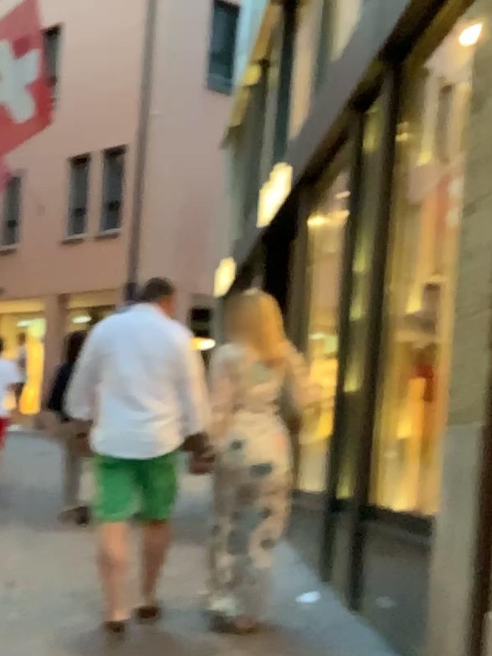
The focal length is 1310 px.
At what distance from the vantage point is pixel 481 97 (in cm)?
488

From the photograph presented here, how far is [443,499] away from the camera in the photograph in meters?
4.86

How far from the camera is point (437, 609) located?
4849mm

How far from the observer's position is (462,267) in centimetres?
485
